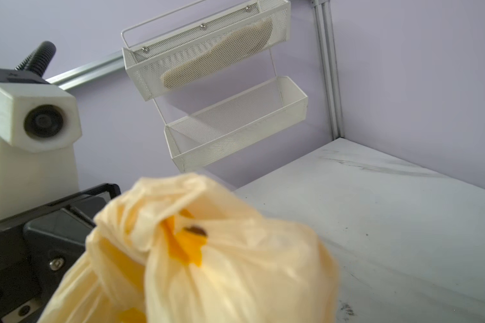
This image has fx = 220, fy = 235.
tool tip to the bag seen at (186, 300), distance please
In inches, please.
=> 1.4 inches
